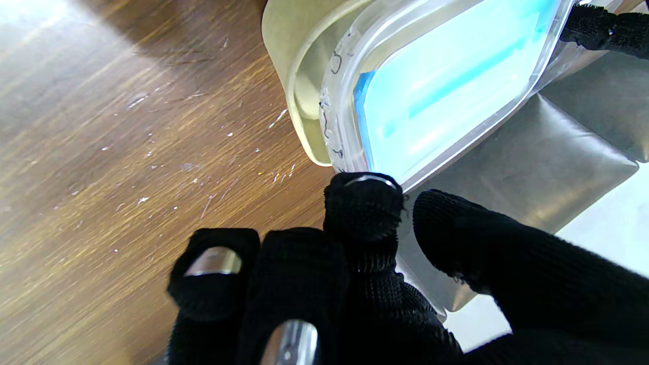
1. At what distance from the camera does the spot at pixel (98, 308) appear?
Looks like 25.4 centimeters.
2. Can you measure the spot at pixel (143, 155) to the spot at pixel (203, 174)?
Just about 4.4 centimeters.
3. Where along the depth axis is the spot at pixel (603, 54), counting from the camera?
The spot at pixel (603, 54) sits about 52.2 centimeters away.
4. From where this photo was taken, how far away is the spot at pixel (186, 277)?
Looks like 6.1 centimeters.
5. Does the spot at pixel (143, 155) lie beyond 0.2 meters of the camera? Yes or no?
no
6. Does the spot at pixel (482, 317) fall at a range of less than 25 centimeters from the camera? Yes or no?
no
